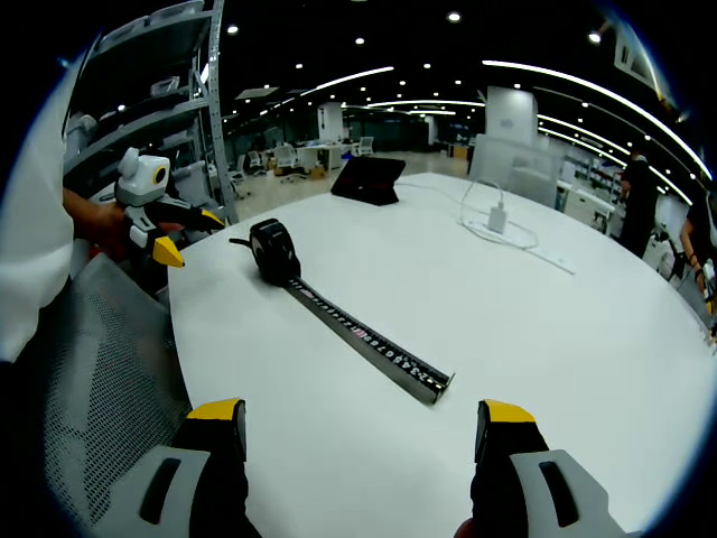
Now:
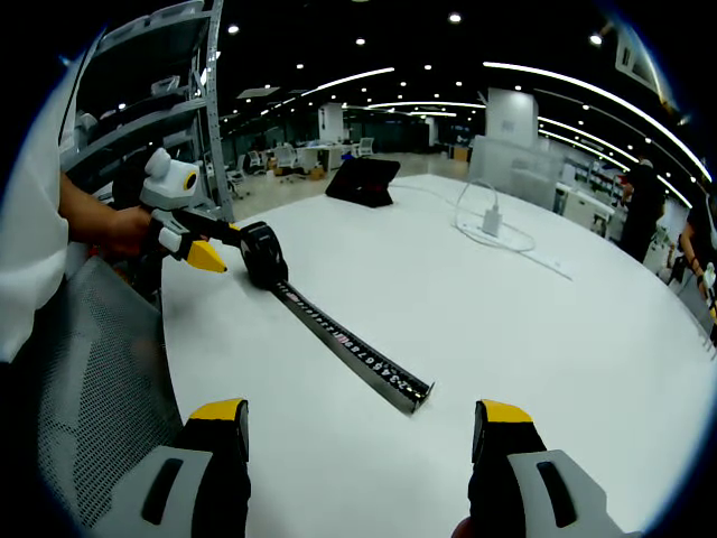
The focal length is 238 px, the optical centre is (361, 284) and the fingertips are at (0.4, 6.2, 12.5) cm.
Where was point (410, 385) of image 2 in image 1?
[431, 376]
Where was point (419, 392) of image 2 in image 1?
[440, 383]
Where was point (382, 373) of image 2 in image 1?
[403, 366]
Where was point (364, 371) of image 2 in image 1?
[384, 364]
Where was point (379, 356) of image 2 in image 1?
[398, 350]
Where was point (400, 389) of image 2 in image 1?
[421, 381]
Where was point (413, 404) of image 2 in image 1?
[435, 394]
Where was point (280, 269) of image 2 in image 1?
[293, 266]
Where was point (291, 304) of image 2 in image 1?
[306, 300]
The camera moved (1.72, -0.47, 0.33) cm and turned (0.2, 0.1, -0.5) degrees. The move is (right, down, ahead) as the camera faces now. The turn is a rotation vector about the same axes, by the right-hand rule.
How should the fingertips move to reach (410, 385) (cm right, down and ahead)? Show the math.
In image 1: (431, 376)
Lens distortion: too large to triangulate
Depth ≈ 18.4 cm
Right of the camera ≈ 4.1 cm
Down from the camera ≈ 8.4 cm
From the fingertips = (right, down, depth) - fingertips = (4.1, 8.4, 18.4) - (0.4, 6.2, 12.5) = (3.7, 2.2, 5.9) cm
Would the fingertips close on that exact spot? no
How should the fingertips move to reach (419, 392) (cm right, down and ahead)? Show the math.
In image 1: (440, 383)
Lens distortion: too large to triangulate
Depth ≈ 17.7 cm
Right of the camera ≈ 4.8 cm
Down from the camera ≈ 8.9 cm
From the fingertips = (right, down, depth) - fingertips = (4.8, 8.9, 17.7) - (0.4, 6.2, 12.5) = (4.4, 2.7, 5.2) cm
Would the fingertips close on that exact spot? no
